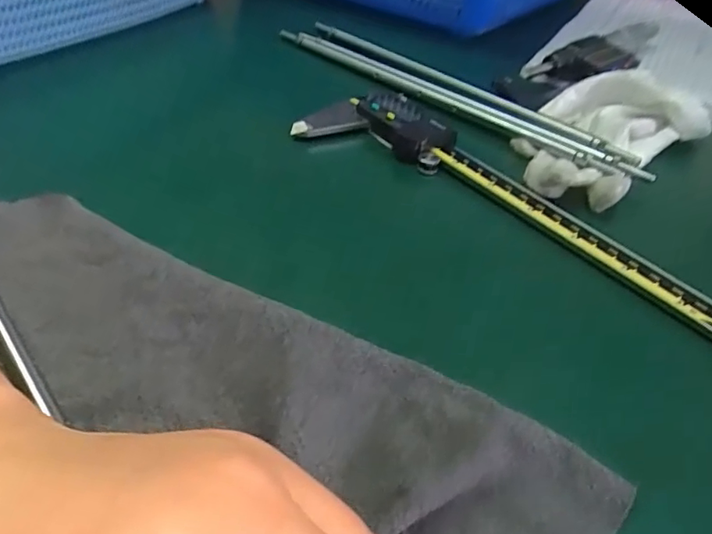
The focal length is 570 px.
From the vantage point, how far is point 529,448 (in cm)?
17.2

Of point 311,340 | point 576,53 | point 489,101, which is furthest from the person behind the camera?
point 576,53

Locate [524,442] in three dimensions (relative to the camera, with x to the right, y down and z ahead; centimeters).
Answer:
(5.0, 5.3, 17.2)

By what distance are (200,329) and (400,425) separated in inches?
3.02

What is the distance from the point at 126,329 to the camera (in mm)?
203

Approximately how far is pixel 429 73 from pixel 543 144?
0.320 ft

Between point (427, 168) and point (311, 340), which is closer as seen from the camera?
point (311, 340)

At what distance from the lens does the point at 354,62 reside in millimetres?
401

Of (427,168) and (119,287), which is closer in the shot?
(119,287)

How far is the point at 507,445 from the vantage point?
17.1cm

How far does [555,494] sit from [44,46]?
0.43 metres

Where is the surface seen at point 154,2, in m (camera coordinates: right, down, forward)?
(-0.161, -0.211, 0.458)

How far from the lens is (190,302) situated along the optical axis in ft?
0.68

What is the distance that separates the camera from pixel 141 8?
44.9cm

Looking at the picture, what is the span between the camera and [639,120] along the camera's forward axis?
0.32 meters

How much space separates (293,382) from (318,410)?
1.2 centimetres

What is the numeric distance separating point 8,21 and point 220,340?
0.30 metres

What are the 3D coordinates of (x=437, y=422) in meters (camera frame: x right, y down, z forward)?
(0.025, 0.047, 0.174)

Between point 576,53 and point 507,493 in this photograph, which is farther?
point 576,53

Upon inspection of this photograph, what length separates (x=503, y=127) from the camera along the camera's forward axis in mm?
331

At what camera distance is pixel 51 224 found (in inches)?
9.51

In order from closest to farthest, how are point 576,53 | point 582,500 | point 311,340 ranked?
1. point 582,500
2. point 311,340
3. point 576,53

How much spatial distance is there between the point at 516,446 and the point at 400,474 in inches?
1.45
